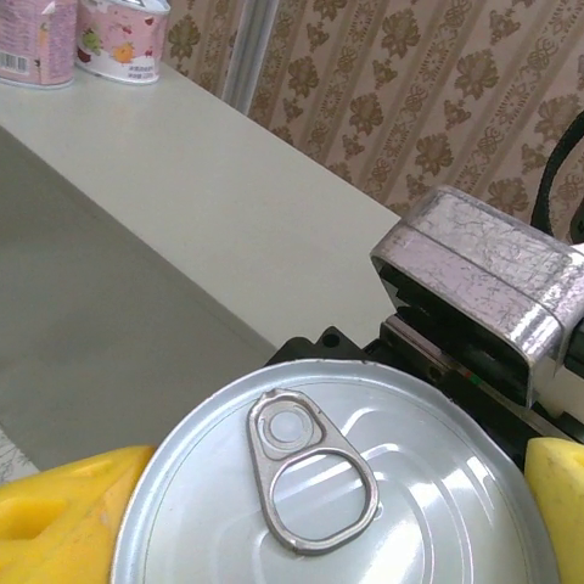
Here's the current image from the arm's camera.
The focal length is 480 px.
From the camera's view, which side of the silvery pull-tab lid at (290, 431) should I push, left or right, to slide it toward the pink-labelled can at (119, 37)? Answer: right
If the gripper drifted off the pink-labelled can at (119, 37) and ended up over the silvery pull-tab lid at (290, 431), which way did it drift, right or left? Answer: right
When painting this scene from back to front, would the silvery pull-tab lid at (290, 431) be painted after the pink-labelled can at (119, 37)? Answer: yes
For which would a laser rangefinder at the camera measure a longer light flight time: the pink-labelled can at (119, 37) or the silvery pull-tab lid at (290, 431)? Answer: the pink-labelled can
